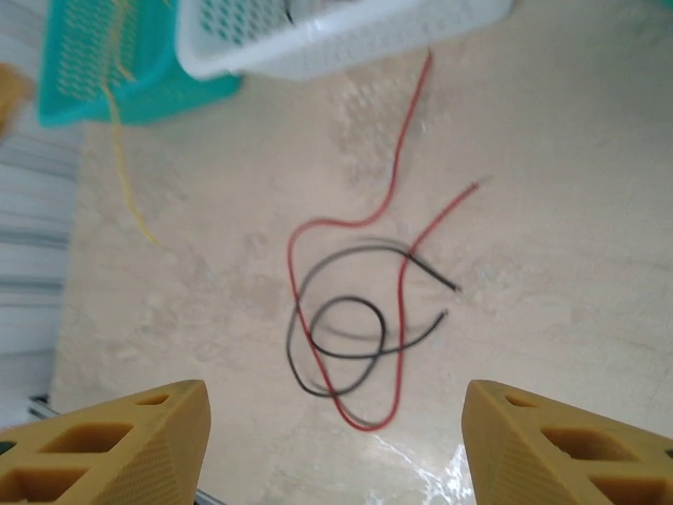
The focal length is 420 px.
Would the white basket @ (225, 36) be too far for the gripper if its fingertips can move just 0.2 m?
yes
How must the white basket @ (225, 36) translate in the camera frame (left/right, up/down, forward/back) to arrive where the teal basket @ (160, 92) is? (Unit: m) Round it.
left by 0.07 m / down by 0.03 m / forward by 0.04 m
